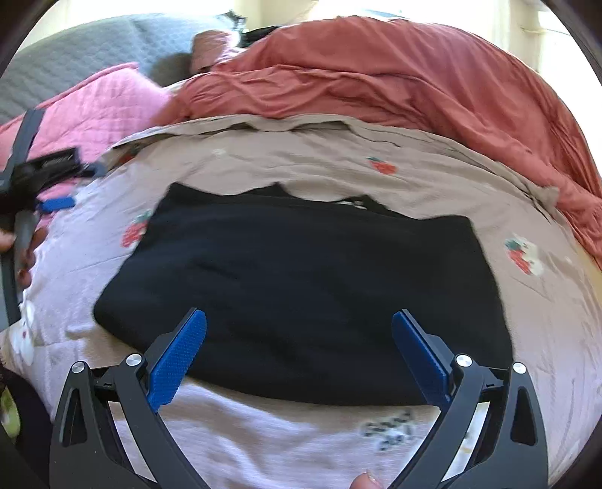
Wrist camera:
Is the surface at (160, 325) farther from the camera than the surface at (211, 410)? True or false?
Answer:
True
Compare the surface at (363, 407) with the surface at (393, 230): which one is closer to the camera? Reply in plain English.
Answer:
Of the two, the surface at (363, 407) and the surface at (393, 230), the one nearest the camera is the surface at (363, 407).
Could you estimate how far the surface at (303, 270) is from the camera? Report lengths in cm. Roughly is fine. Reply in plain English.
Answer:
The camera sees the surface at (303, 270) at a depth of 21 centimetres.
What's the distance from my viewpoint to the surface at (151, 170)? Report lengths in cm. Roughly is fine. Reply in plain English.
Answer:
From where the picture was taken, the surface at (151, 170) is about 38 centimetres away.
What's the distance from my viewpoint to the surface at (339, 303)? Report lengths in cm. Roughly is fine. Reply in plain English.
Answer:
Measured from the camera, the surface at (339, 303) is 19 centimetres away.
